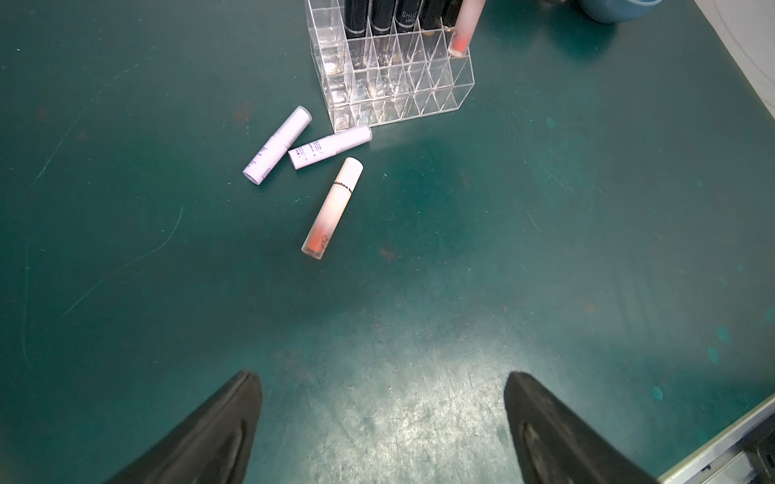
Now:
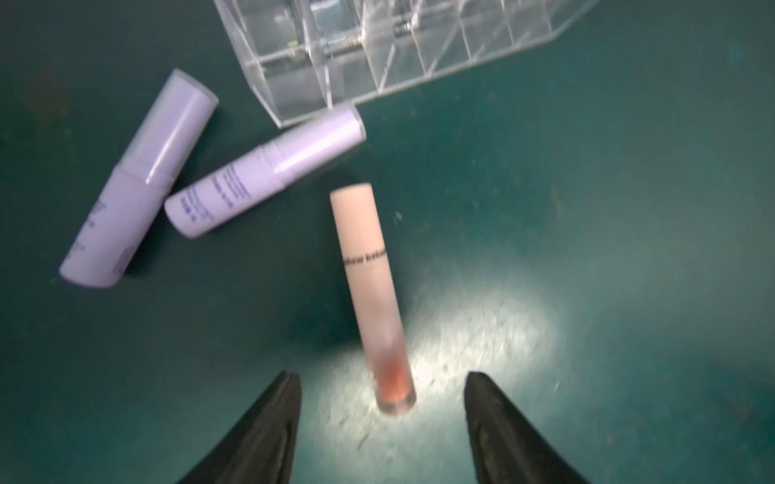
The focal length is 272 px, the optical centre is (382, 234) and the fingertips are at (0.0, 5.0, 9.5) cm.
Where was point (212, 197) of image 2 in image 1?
[308, 150]
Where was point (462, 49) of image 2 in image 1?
[415, 109]
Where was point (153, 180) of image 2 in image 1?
[285, 143]
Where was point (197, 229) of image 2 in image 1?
[300, 164]
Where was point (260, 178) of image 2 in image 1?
[328, 147]
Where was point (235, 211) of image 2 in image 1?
[315, 159]
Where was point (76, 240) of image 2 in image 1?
[252, 160]
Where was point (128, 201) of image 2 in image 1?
[275, 149]
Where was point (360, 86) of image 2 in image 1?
[370, 120]
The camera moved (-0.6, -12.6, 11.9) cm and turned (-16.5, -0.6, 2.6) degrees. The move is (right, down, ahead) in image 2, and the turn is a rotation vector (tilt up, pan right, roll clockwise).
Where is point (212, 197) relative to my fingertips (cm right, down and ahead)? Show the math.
Same point in image 1: (308, 150)
Lens distortion: small
With the camera's turn undone = (308, 150) rotated by (16.5, 0.6, -2.6) degrees = (294, 58)
Parallax in y = 58 - 197 = -139 px
Pixels from centre = 58 - 234 = -176 px
Depth = (focal length * move down - pixels from centre * move ahead) / parallax = (272 * (-12.6) - (-176) * 11.9) / (-139) = (-3427.2 - (-2094.4)) / (-139) = -1332.8 / (-139) = 9.6 cm
Right of the camera = (x - centre x) * depth / focal length = (212 - 382) * 9.6 / 272 = -6.0 cm
Down from the camera = (y - centre y) * depth / focal length = (197 - 234) * 9.6 / 272 = -1.3 cm
Offset = (right, down, depth) - fingertips = (-6.0, -1.3, 9.6) - (0.0, 5.0, 9.5) = (-6.0, -6.3, 0.1) cm
Between the fingers? no
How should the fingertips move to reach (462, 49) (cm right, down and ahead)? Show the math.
Same point in image 1: (415, 109)
Lens distortion: small, but non-square pixels can throw off triangulation
Estimated depth ≈ 12.8 cm
Right of the camera ≈ 3.8 cm
Down from the camera ≈ -8.2 cm
Offset = (right, down, depth) - fingertips = (3.8, -8.2, 12.8) - (0.0, 5.0, 9.5) = (3.8, -13.2, 3.3) cm
Between the fingers? no
